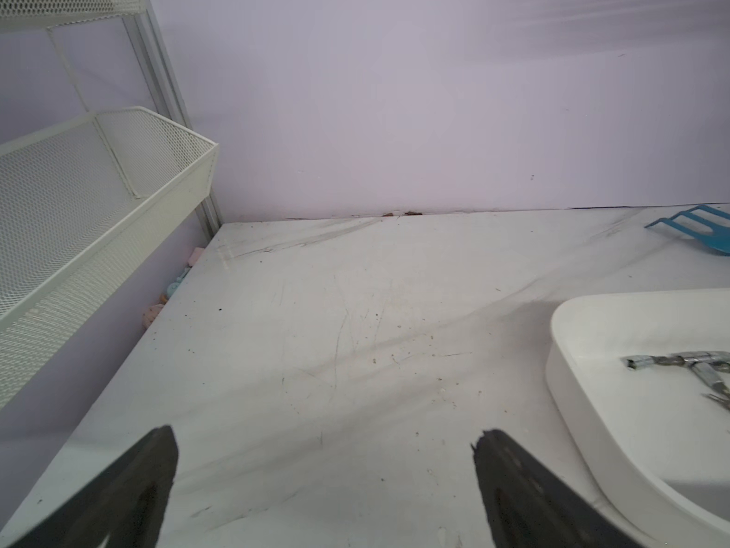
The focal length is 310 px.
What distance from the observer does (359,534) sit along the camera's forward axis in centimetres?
22.6

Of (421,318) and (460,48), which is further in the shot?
(460,48)

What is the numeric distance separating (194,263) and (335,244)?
24.9 centimetres

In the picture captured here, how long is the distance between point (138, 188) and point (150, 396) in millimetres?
233

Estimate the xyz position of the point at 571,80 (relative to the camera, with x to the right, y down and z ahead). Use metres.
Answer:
(0.259, -0.230, 0.426)

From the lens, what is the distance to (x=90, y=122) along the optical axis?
309mm

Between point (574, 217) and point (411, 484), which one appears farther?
point (574, 217)

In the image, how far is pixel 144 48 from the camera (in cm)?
40.4

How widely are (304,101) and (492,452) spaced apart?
1.571 ft

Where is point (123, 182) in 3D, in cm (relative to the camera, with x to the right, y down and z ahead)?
(-29.5, -10.5, 35.0)

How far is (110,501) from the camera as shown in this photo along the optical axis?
64 millimetres

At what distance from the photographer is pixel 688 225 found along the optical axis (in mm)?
461

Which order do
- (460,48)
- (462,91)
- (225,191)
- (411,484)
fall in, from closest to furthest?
(411,484) < (460,48) < (462,91) < (225,191)

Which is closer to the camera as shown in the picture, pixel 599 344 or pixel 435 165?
pixel 599 344

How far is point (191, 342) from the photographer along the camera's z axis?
0.36 meters

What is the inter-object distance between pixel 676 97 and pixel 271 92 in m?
0.53

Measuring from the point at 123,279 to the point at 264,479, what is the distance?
0.19m

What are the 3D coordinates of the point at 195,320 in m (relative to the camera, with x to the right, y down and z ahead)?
(-0.223, 0.057, 0.389)

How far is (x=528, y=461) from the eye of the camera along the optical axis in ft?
0.28

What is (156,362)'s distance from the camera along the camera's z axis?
0.34 metres

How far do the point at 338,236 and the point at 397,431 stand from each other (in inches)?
12.17

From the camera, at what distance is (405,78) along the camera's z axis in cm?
43.3

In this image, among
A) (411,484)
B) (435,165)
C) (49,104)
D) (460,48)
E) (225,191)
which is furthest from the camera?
(225,191)
